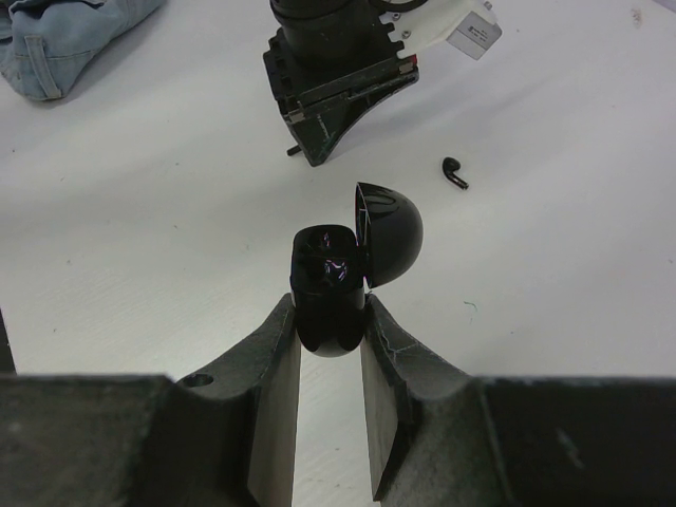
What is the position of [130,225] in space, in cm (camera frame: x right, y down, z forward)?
(-17.8, -2.5, 35.1)

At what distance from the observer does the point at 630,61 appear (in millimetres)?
404

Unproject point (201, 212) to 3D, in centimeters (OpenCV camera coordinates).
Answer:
(-11.7, -3.6, 35.2)

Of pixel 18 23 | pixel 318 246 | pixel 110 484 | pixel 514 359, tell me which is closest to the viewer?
pixel 110 484

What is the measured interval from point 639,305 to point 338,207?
9.25 inches

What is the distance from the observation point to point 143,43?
0.462m

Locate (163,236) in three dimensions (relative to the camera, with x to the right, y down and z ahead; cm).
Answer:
(-14.6, -1.6, 34.4)

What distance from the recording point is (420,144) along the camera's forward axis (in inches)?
14.62

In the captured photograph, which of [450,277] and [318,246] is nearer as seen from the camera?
[318,246]

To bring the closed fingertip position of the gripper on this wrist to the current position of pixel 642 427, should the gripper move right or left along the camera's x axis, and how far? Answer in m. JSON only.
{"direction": "right", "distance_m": 0.026}

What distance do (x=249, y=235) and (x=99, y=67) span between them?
0.289 metres

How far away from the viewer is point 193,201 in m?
0.358

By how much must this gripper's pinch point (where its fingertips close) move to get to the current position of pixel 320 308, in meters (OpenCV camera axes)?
(-0.003, -0.002, -0.033)

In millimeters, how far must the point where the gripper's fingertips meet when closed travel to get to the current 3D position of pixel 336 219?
197

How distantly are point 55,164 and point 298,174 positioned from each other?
23.6 cm

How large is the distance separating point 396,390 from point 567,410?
0.038m

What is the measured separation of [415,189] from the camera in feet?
1.147

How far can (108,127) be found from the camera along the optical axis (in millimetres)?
406

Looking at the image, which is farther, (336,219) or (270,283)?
(336,219)

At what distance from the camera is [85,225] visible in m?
0.354

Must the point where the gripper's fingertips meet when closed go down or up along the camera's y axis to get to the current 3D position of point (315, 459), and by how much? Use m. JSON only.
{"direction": "down", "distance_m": 0.113}

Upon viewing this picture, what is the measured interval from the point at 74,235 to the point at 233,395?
14.13 inches

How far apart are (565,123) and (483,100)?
7.6cm

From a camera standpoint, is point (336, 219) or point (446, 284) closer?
point (446, 284)

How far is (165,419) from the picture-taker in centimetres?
3.7

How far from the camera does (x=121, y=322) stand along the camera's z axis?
31.1 cm

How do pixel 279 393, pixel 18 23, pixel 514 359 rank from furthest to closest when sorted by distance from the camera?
pixel 18 23
pixel 514 359
pixel 279 393
